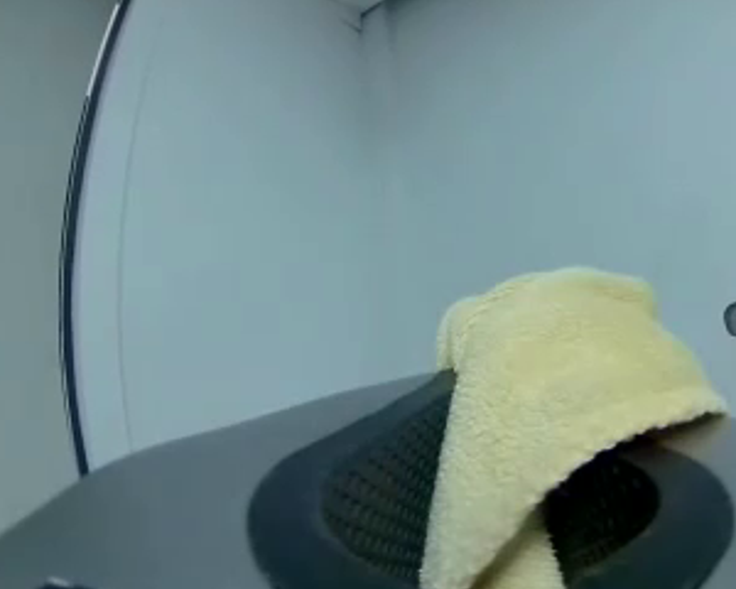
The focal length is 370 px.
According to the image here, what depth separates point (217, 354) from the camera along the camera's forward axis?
115.1 cm

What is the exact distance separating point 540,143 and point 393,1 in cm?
125.8

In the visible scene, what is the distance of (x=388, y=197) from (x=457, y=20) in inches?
34.27

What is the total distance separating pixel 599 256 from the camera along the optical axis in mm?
986

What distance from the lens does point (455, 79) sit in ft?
4.363

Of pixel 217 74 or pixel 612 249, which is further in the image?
pixel 217 74

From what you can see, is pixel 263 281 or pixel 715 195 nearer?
pixel 715 195

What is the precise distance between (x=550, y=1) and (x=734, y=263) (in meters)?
1.178

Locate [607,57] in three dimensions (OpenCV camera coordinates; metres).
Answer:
(0.780, -0.772, 0.884)

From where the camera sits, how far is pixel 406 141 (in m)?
1.520

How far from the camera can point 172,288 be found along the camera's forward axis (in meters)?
1.080

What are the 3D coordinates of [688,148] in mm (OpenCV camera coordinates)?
(924, -381, 755)

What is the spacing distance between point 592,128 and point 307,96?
1.146 metres

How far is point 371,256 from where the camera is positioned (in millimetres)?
1585

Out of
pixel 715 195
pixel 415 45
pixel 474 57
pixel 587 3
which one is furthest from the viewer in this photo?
pixel 415 45

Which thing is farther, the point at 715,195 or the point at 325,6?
the point at 325,6

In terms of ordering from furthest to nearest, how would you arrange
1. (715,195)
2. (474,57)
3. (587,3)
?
(474,57) → (587,3) → (715,195)

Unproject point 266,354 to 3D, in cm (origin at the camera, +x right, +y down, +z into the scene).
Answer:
(-32.3, 19.5, 125.3)

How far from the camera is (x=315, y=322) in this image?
1382 mm

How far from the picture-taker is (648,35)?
76.9 centimetres

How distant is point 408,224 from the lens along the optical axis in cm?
151.5

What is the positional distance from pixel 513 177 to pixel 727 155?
0.712 metres

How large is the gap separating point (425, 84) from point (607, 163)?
35.38 inches
